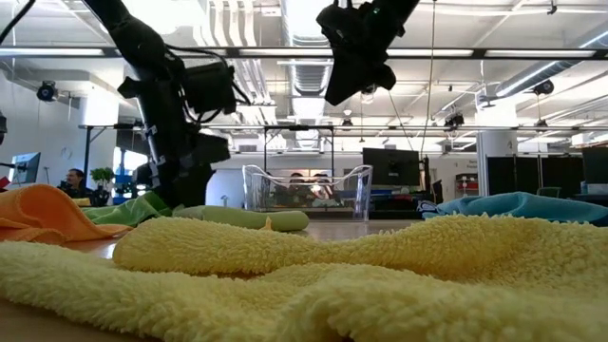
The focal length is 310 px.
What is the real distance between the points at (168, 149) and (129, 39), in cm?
15.3
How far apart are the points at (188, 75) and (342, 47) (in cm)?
22.0
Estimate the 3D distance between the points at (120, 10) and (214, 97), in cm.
17.2
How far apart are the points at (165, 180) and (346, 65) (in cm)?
31.2
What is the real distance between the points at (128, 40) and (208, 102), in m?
0.125
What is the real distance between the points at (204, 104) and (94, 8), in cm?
19.1
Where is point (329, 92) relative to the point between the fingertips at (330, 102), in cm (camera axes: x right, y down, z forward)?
-0.2, -1.1, -1.2
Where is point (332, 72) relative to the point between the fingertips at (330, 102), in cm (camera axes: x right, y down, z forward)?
0.3, -3.9, -1.9
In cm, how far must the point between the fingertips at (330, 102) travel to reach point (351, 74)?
5.6
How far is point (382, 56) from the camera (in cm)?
45.1
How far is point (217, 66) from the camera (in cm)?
46.3
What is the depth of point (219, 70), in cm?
45.5
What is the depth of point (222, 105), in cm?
46.0
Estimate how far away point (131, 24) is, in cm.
42.0
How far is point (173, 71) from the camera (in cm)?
43.5
